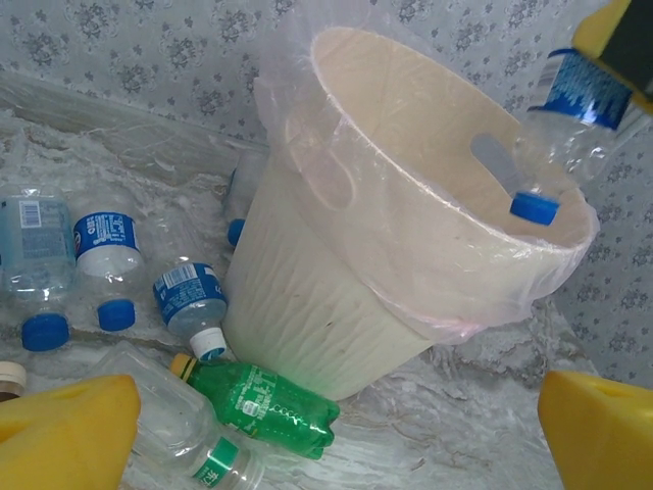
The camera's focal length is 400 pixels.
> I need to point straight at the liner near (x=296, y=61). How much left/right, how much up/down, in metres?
0.026 left, then 0.068 up
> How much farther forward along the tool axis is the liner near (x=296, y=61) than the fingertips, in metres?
0.212
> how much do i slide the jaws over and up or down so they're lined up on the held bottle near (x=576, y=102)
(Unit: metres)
0.152 right, then 0.045 up
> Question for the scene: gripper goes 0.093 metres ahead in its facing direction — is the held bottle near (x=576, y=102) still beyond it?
yes
